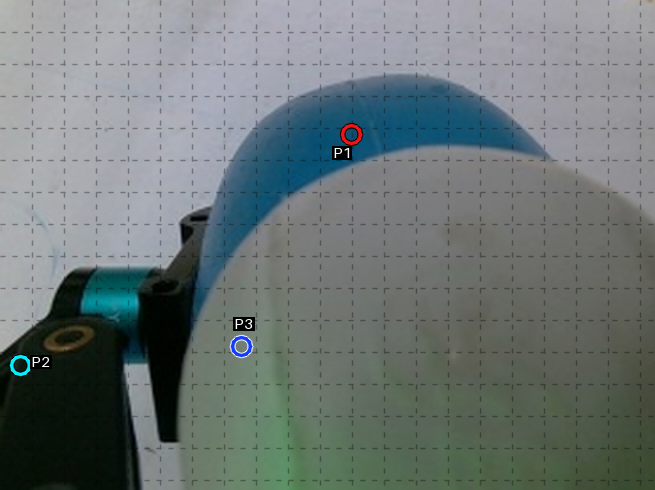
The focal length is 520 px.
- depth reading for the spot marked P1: 9.2 cm
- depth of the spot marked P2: 7.6 cm
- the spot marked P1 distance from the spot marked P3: 4.3 cm
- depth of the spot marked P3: 6.8 cm
